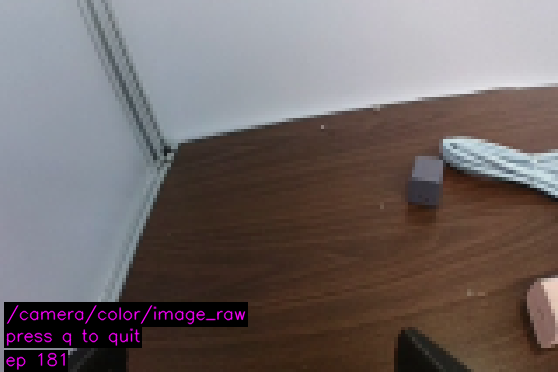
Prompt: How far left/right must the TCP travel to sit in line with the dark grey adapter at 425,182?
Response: right by 135 millimetres

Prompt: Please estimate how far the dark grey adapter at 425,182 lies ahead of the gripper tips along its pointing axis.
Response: 160 millimetres

